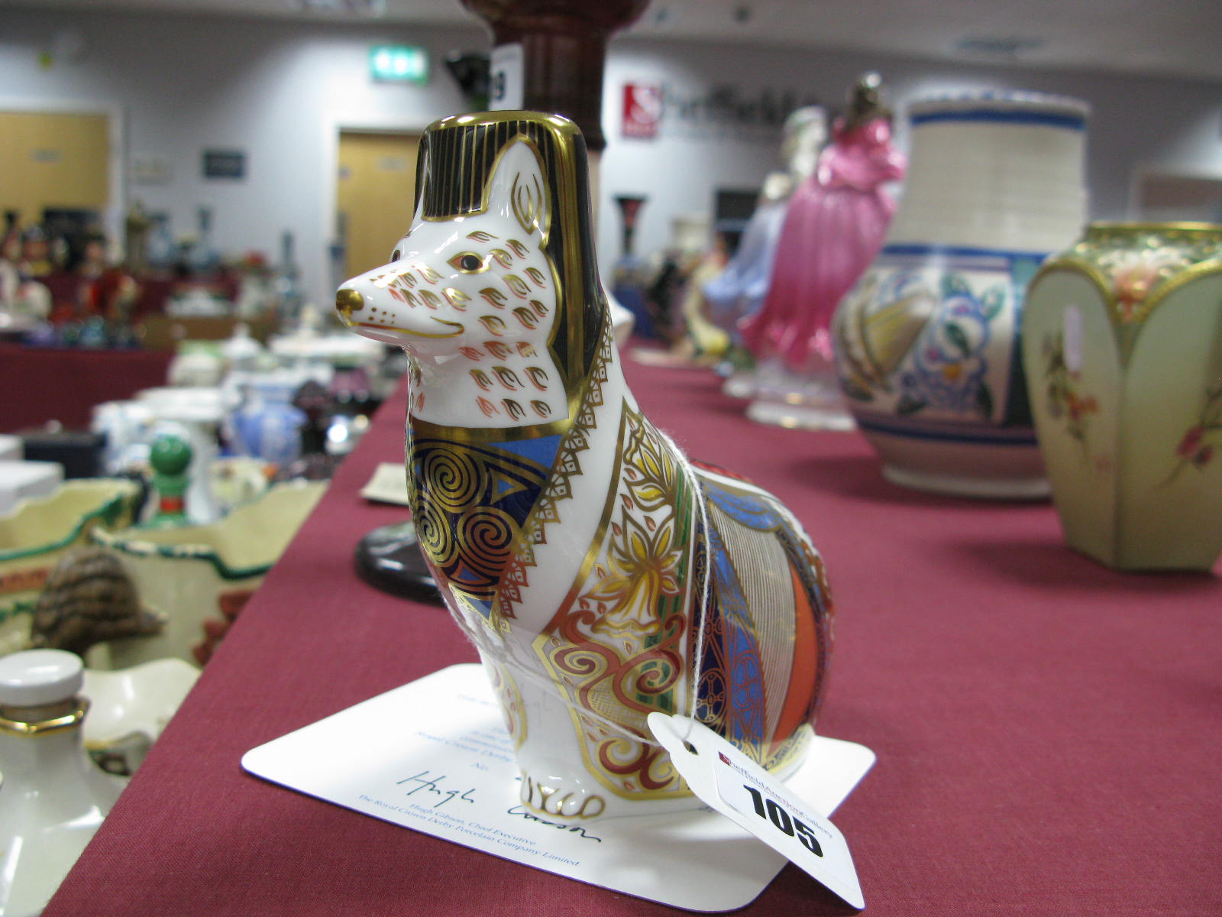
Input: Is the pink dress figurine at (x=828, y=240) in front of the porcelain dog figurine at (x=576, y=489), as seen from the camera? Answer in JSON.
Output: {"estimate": false}
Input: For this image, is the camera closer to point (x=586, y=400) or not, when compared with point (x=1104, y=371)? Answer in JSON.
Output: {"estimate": true}
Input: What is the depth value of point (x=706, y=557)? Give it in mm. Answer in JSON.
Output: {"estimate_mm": 393}
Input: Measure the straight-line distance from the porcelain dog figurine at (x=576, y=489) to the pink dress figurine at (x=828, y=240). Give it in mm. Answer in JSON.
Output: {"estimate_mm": 544}
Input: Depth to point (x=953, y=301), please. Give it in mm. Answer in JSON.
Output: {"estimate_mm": 694}
